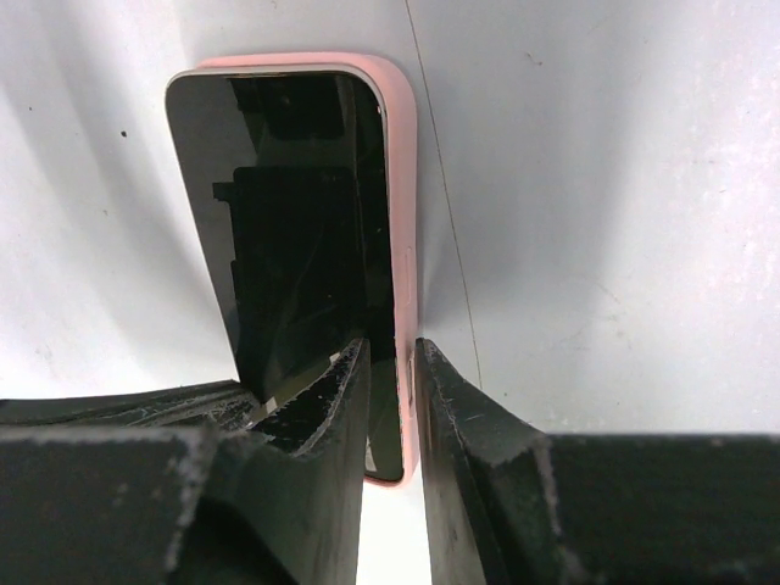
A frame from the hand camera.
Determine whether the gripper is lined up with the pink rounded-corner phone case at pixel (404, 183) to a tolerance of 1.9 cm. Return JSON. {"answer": false}
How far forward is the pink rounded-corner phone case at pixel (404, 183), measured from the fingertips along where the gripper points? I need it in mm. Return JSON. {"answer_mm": 29}
